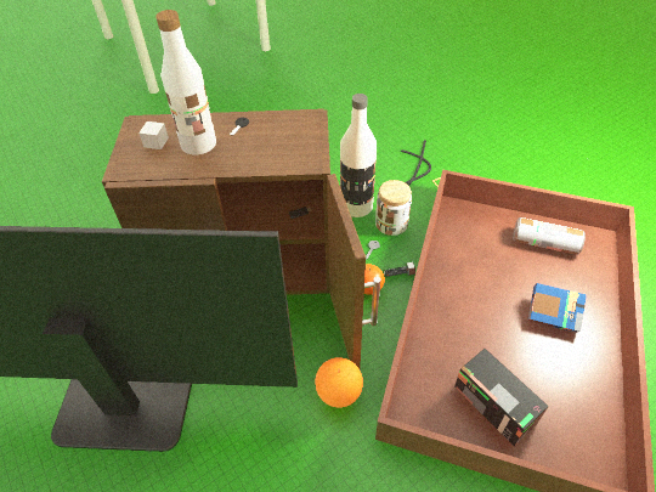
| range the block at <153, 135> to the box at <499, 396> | 702 millimetres. |
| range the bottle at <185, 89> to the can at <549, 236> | 783 millimetres. |
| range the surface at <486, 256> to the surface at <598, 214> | 263 millimetres. |
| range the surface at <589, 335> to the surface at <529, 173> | 446 millimetres. |
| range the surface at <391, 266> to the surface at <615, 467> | 514 millimetres. |
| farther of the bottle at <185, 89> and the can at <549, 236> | The can. |
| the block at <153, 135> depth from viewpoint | 888 millimetres. |
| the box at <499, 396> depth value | 909 millimetres. |
